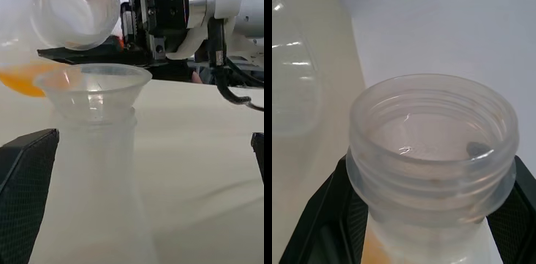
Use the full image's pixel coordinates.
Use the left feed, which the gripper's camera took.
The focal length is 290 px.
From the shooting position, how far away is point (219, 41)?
0.185m

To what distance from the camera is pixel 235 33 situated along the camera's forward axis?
0.207m

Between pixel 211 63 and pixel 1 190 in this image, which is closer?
pixel 1 190

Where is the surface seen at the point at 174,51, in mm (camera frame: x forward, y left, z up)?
(207, -31, 58)

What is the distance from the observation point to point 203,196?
32.3 centimetres

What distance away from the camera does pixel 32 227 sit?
0.251 ft

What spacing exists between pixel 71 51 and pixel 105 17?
1.24 inches

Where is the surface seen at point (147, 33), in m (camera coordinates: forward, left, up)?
(0.189, -0.010, 0.065)

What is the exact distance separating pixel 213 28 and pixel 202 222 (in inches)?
7.39

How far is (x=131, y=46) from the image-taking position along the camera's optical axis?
199 mm

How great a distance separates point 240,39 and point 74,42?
4.91 inches

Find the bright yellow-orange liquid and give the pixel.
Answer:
(22, 79)

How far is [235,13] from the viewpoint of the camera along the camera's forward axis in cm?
17.6

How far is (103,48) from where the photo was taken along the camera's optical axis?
7.64 inches

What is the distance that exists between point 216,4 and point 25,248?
160 millimetres

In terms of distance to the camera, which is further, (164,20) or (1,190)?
(164,20)

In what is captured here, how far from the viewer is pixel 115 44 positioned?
0.648 ft
